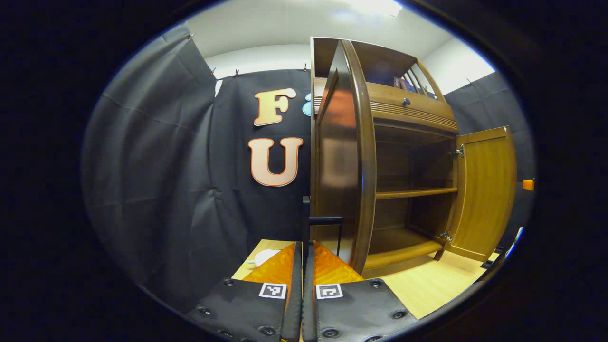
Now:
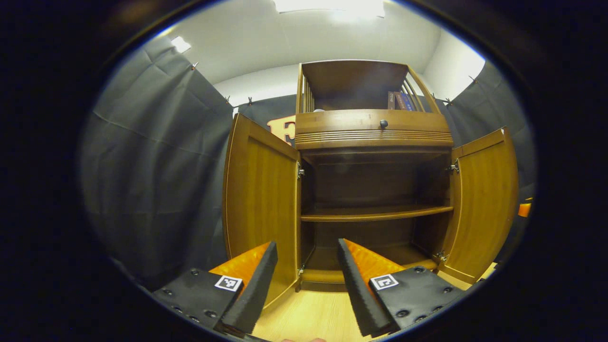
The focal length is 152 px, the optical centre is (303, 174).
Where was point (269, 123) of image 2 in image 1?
[257, 95]
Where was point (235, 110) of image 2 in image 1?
[219, 82]
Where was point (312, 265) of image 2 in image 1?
hidden
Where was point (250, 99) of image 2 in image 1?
[236, 72]
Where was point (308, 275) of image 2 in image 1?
hidden
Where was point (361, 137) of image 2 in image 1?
[384, 110]
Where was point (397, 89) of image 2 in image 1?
[401, 76]
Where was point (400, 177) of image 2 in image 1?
[398, 159]
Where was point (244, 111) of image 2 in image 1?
[230, 83]
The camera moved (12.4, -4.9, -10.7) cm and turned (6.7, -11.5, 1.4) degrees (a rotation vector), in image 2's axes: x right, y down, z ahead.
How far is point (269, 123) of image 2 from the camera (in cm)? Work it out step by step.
Same point in image 1: (257, 95)
Lens distortion: too large to triangulate
Depth ≈ 112.3 cm
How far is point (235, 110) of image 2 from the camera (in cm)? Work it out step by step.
Same point in image 1: (219, 82)
Lens distortion: too large to triangulate
Depth ≈ 127.6 cm
